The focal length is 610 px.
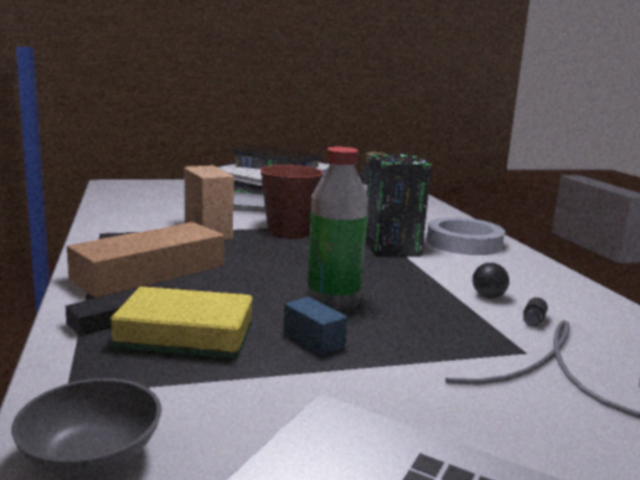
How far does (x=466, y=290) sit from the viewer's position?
698 millimetres

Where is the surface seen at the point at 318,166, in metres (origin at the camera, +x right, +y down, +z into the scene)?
(-0.003, -0.130, 1.075)

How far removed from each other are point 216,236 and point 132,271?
111mm

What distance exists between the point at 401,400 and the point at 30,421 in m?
0.26

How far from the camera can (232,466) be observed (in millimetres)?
385

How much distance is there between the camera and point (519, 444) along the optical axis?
42.8 cm

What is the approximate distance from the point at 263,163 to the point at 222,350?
55.5 centimetres

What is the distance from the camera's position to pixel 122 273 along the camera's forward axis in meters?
0.63

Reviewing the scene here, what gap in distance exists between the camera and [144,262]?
2.125 ft

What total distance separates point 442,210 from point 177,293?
605 mm

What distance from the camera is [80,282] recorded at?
63.8cm

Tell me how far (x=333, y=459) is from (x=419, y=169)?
1.514 feet

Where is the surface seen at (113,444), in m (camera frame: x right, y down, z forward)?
(-0.133, 0.132, 0.392)

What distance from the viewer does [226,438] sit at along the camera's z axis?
0.41 meters

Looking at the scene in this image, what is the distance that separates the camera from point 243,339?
540 mm

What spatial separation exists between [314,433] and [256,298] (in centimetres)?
25.5

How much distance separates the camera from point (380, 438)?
40.4 cm

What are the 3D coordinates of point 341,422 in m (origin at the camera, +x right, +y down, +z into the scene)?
(0.015, 0.124, 0.418)
